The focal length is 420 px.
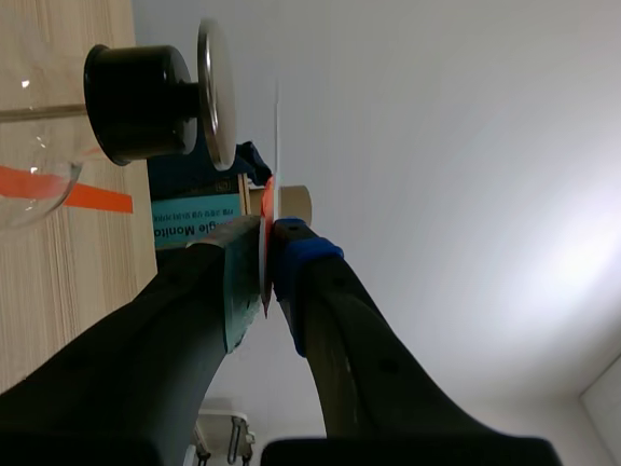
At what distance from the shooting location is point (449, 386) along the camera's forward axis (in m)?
2.157

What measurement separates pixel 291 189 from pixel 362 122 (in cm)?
44.1

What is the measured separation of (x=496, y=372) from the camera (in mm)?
2081

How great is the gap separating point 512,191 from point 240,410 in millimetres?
1661

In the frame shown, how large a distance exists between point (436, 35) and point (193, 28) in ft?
1.673

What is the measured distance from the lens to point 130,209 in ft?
1.486

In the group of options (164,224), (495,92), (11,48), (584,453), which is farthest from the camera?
(584,453)

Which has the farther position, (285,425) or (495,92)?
(285,425)

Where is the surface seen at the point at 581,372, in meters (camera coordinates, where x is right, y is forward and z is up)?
(1.388, 2.159, -0.715)

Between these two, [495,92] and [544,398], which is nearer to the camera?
[495,92]

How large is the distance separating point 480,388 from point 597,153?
147.9 centimetres

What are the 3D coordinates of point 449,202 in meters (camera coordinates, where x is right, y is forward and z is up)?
(0.405, 1.235, 0.090)

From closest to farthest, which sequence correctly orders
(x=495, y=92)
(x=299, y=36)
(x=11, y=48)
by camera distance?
(x=11, y=48)
(x=299, y=36)
(x=495, y=92)

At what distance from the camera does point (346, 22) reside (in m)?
0.857

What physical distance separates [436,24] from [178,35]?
537 mm

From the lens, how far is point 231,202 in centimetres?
60.8

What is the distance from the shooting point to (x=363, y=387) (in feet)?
0.206

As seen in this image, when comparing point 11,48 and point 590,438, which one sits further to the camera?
point 590,438

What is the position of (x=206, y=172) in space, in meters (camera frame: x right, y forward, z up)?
(-0.147, 0.594, 0.086)

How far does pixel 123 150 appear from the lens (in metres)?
0.130

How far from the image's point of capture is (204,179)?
59.6 centimetres

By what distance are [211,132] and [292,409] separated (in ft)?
7.392

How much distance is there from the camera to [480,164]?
1143 millimetres
